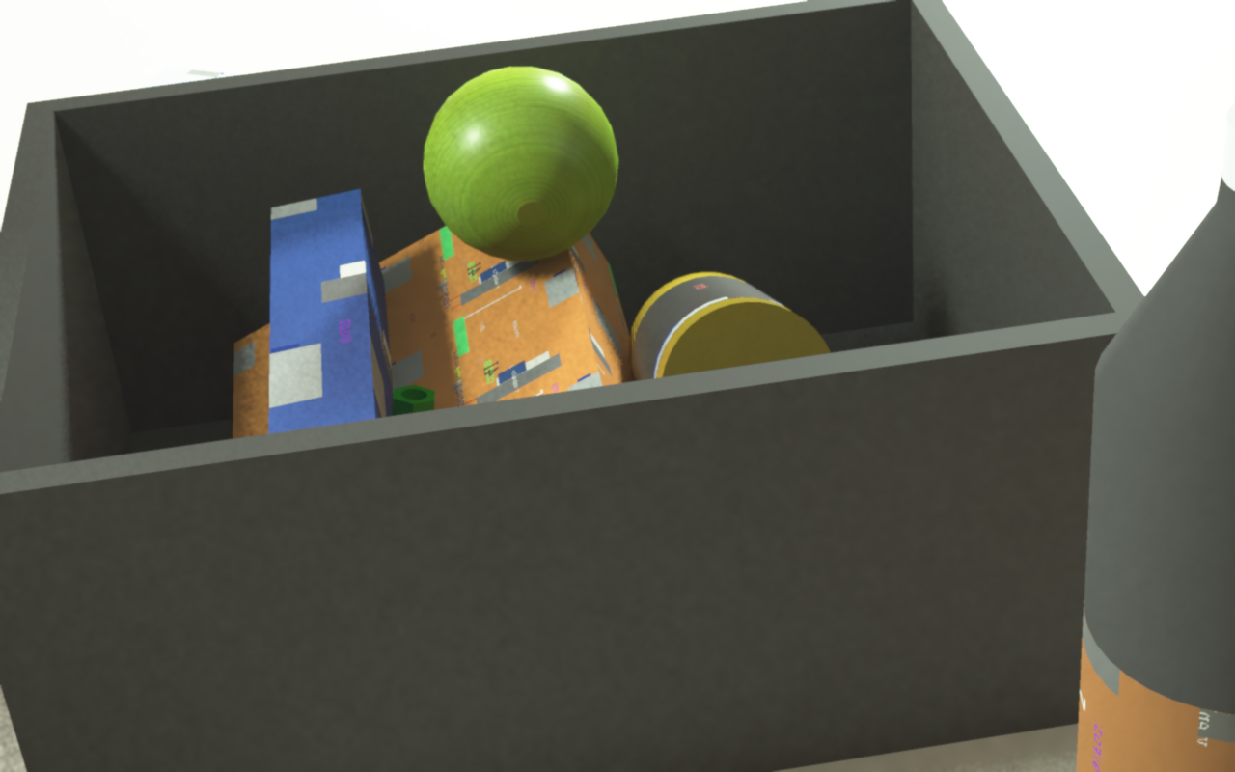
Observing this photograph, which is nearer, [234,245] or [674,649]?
[674,649]

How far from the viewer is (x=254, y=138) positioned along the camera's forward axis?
3.142 feet

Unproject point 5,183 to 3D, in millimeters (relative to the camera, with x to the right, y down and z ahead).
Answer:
(-353, -117, 1266)

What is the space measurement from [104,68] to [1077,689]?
0.828 metres

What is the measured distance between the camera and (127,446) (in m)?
1.011

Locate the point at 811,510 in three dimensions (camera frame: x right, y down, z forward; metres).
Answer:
(0.066, 0.043, 0.747)

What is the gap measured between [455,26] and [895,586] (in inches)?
28.74

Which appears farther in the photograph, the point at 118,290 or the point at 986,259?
the point at 118,290

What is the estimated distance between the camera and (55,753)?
75.7cm

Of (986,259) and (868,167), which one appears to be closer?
(986,259)

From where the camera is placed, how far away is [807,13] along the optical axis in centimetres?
96.3

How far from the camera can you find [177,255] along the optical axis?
98.3cm

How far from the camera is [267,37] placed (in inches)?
55.65

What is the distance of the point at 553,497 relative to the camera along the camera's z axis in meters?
0.729

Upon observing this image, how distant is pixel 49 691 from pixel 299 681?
8.4cm

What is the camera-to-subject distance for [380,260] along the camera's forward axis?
0.998 meters

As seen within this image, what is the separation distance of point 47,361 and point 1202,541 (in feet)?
1.521
